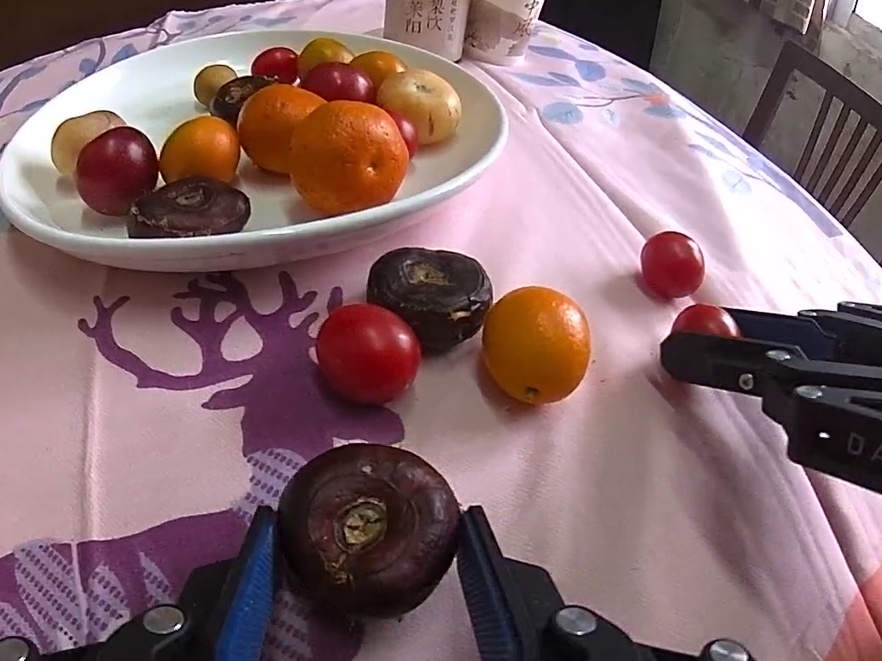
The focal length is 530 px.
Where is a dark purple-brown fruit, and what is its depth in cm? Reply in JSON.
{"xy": [367, 517], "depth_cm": 11.2}
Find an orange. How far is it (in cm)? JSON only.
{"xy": [538, 348], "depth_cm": 14.9}
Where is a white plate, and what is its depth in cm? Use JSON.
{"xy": [149, 90], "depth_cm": 27.5}
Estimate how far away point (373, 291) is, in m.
0.169
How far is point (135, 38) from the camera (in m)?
0.364
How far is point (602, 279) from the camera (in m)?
0.210
